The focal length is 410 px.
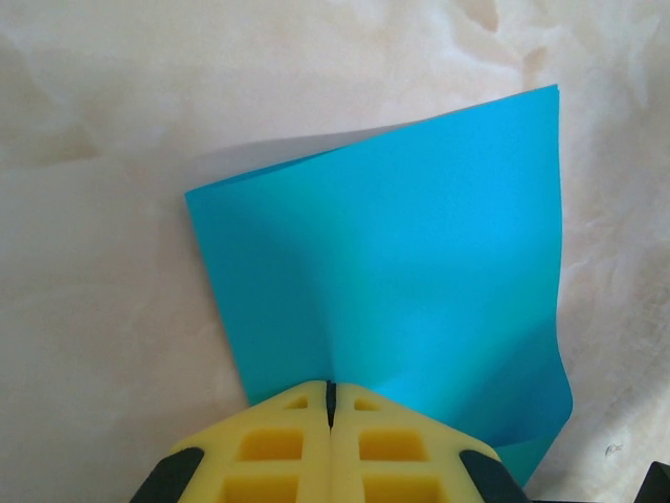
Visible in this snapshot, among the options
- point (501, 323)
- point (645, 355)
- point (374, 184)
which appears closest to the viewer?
point (374, 184)

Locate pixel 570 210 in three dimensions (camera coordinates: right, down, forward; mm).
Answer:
(72, -13, 121)

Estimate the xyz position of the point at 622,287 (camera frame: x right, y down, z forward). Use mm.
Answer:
(106, 12, 147)

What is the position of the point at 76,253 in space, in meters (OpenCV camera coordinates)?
(-0.040, 0.000, 0.065)

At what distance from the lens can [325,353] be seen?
0.092 meters

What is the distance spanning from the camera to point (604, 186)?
12.6 cm

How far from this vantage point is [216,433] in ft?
0.225

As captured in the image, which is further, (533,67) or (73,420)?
(533,67)

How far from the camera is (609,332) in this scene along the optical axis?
0.494 feet

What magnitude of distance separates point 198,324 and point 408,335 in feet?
0.169

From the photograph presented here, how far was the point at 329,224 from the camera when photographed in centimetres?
8.4

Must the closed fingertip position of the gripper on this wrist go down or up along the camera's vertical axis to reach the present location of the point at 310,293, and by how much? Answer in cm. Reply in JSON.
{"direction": "up", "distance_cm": 2.6}

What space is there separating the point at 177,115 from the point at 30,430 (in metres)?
0.058

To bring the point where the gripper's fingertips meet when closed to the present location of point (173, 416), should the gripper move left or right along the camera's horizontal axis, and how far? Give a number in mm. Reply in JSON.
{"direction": "left", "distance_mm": 31}

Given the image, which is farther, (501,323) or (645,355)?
(645,355)

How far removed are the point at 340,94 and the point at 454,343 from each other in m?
0.071

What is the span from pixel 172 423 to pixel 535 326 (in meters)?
0.106

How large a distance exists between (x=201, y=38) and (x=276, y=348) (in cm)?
5.8

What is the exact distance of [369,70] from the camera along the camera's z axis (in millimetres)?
80

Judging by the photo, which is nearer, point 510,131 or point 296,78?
point 296,78

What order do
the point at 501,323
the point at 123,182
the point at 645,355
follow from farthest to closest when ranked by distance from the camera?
the point at 645,355, the point at 501,323, the point at 123,182

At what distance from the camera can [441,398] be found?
0.375 ft

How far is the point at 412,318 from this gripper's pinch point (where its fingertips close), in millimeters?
28

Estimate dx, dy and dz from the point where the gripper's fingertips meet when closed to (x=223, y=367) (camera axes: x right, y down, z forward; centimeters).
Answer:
(-2.2, -1.2, -1.2)

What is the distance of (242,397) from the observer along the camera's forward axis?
85mm

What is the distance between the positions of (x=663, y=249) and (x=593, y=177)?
2.38 inches

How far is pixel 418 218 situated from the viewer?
0.094 m
